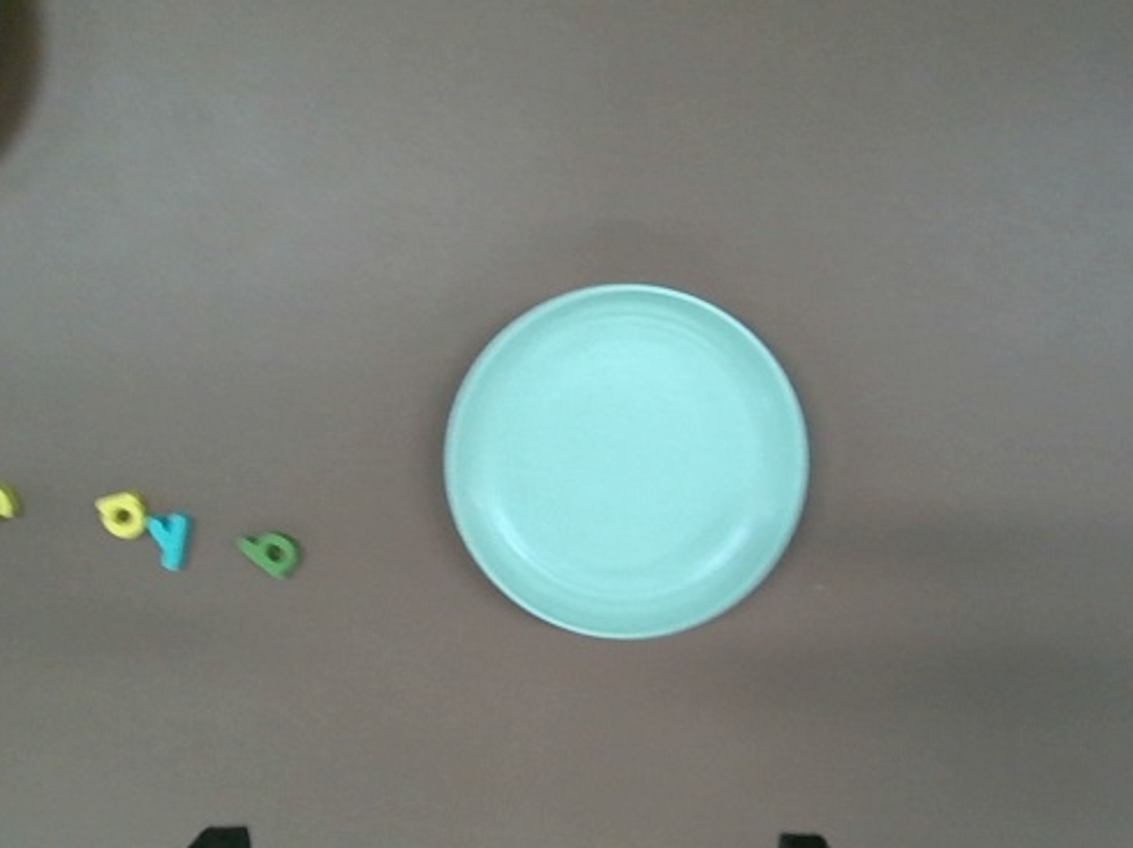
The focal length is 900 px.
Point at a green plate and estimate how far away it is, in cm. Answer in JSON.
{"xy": [630, 463], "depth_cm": 51.5}
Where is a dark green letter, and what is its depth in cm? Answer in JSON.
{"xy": [269, 551], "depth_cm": 53.9}
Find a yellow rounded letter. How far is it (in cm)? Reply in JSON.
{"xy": [121, 511], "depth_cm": 53.5}
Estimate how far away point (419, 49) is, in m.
0.472
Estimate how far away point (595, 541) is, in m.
0.526
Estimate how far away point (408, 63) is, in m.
0.474
